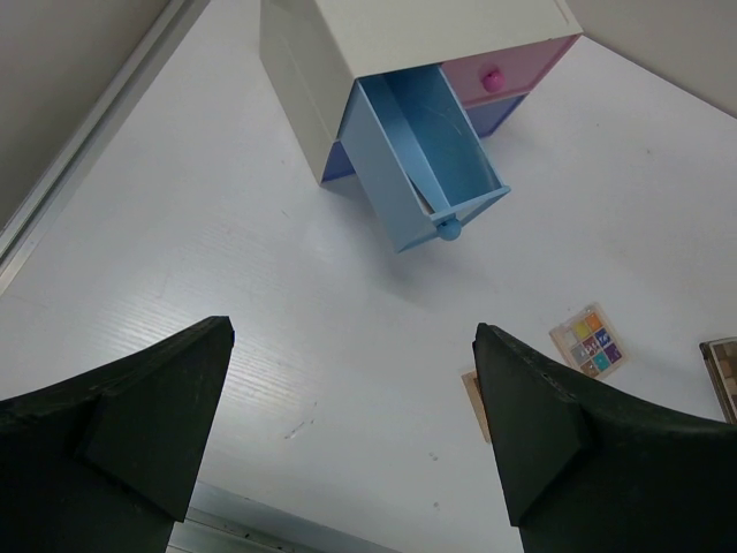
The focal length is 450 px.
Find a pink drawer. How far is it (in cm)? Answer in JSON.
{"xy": [495, 75], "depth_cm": 39.4}
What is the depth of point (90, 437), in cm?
7.6
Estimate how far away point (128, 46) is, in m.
0.468
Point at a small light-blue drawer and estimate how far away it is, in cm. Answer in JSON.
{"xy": [426, 173], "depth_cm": 38.7}
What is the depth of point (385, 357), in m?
0.425
